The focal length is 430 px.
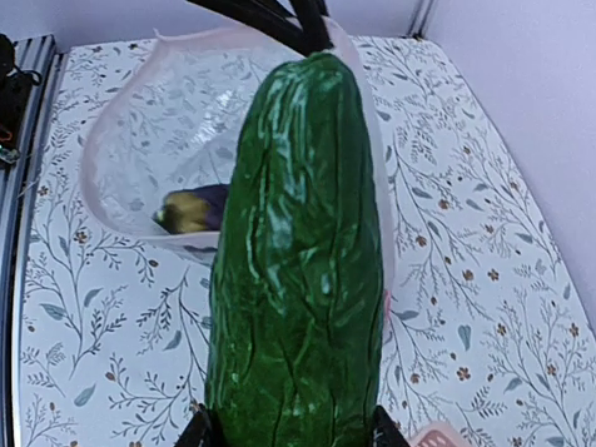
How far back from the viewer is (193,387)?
1.271 ft

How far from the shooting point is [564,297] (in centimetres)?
50.7

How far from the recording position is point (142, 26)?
0.69m

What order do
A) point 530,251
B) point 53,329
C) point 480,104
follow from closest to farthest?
point 53,329 < point 530,251 < point 480,104

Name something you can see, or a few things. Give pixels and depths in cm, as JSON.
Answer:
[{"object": "eggplant", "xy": [193, 207], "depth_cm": 26.8}, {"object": "cucumber", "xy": [296, 286], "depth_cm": 7.3}]

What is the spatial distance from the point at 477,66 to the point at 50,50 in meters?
0.77

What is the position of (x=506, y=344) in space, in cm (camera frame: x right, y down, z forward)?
(25.1, 14.7, 45.8)

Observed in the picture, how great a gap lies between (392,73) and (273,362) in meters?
0.71

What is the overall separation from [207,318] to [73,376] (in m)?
0.15

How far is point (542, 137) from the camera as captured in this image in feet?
1.87

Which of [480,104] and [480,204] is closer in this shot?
[480,204]

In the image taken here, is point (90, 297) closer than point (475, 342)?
Yes

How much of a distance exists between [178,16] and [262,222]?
2.483 ft

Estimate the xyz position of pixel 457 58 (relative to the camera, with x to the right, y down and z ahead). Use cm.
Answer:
(30.6, -31.1, 73.2)

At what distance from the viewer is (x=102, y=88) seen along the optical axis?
58.1 centimetres

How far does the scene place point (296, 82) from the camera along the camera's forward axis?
0.234ft

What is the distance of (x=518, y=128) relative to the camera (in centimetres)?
61.4

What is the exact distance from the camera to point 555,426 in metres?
0.41
